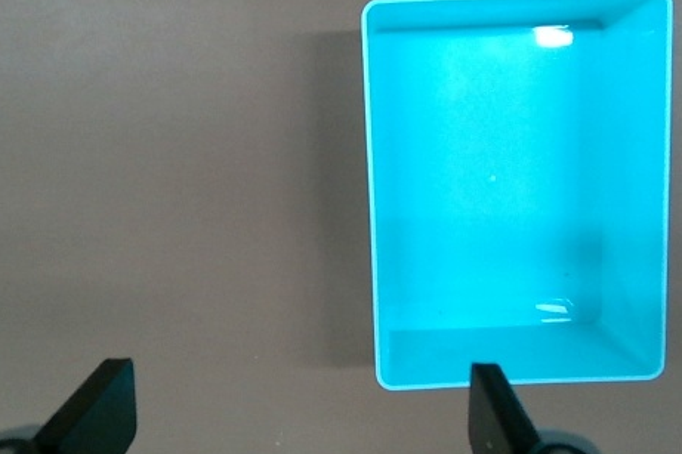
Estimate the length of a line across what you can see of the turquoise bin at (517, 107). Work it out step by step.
Physical size ~ 25.2 cm
Edge pixels: (370, 194), (667, 182)
Size in the image = sqrt((667 - 370)**2 + (194 - 182)**2) = 297 px
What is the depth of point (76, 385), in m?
0.59
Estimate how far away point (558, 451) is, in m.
0.10
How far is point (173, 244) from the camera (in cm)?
56.6
